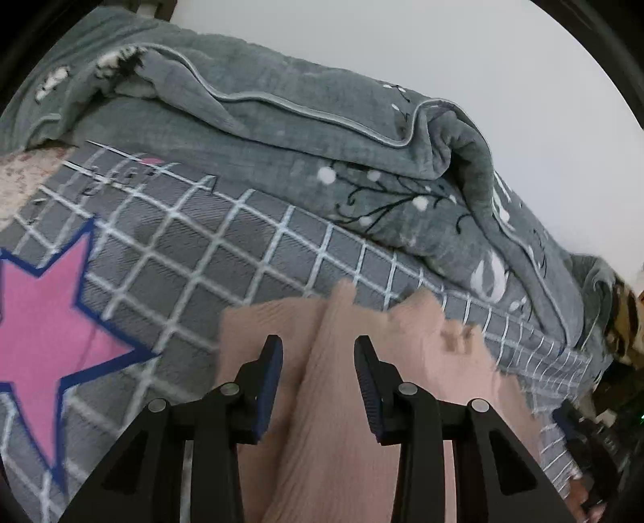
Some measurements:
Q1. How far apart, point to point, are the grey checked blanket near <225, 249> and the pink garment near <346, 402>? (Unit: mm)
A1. 137 millimeters

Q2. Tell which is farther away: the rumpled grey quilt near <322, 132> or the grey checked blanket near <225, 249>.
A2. the rumpled grey quilt

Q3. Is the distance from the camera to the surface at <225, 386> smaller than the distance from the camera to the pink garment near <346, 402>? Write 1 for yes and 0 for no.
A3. 1

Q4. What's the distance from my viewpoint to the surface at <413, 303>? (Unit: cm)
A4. 23 centimeters

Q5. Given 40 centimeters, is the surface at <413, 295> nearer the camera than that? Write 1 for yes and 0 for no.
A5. 1

